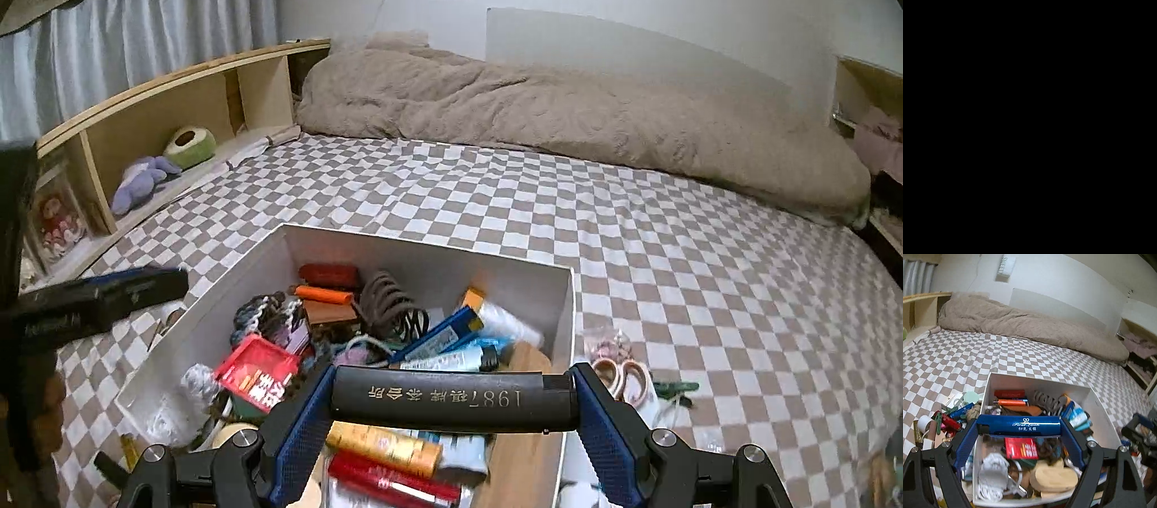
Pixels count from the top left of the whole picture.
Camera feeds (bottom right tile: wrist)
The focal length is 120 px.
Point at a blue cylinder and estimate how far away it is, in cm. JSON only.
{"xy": [1019, 425], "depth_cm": 10.1}
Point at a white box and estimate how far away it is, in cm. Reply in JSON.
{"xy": [1038, 381], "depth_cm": 30.1}
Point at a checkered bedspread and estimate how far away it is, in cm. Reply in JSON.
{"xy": [940, 363], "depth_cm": 42.9}
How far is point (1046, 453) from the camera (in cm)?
19.0
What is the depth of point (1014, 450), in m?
0.184
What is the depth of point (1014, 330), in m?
0.817
